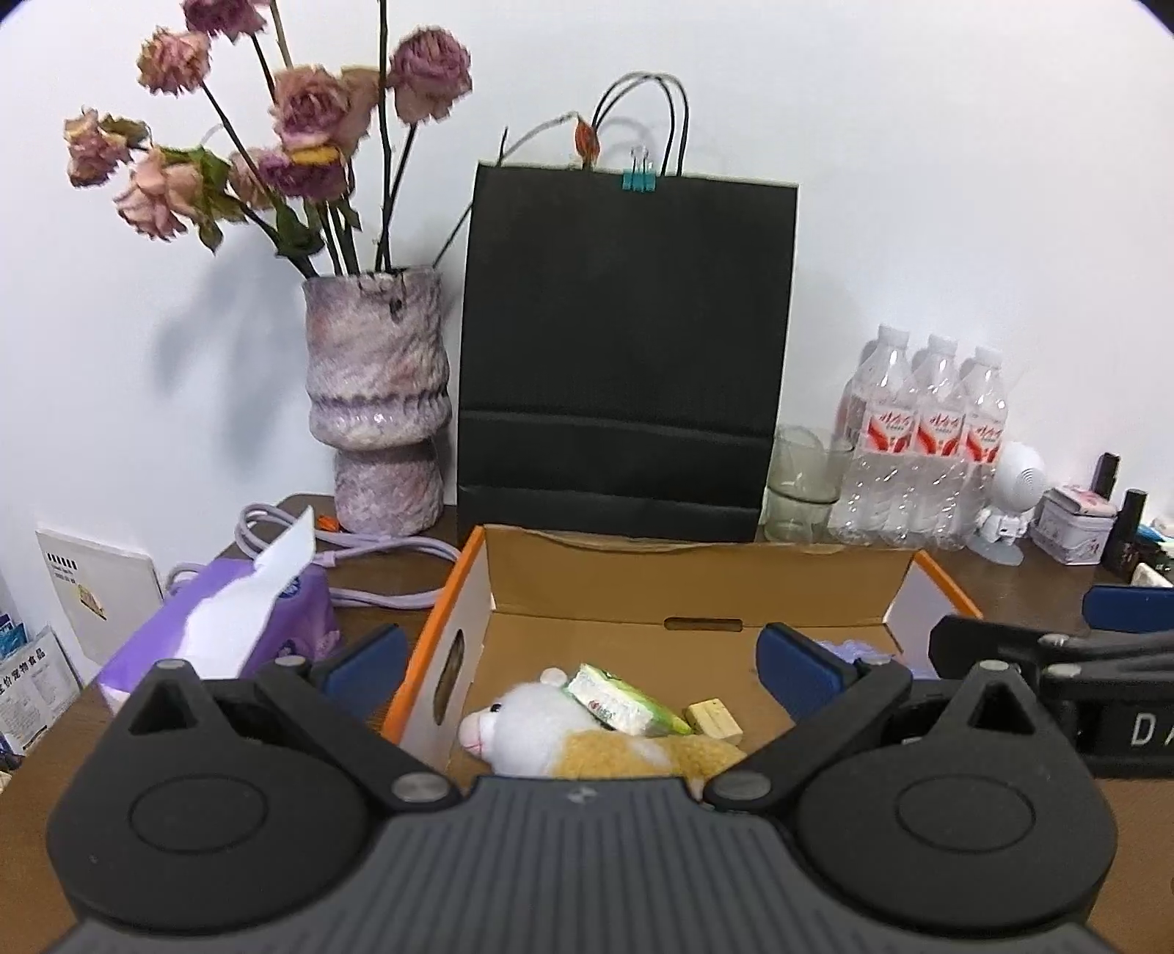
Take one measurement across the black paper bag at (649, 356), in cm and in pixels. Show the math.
Actual span ≈ 25.1 cm
Opposite edges: (461, 342), (782, 367)
Span in the image = √((782 - 461)² + (367 - 342)²) = 322 px
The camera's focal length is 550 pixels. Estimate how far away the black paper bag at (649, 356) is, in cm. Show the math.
Depth = focal length · actual span / span in the image = 550 · 25.1 / 322 = 42.9 cm
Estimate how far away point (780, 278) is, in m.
0.372
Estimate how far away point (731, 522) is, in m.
0.451
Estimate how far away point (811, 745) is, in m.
0.067
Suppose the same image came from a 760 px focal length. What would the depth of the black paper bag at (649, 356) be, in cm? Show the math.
Depth = focal length · actual span / span in the image = 760 · 25.1 / 322 = 59.2 cm
